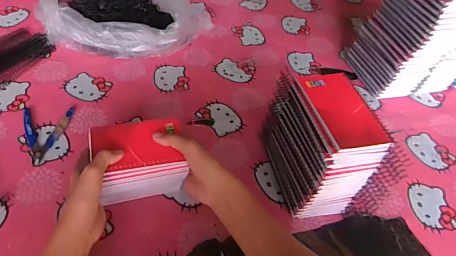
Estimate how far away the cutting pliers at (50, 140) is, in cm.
62.9
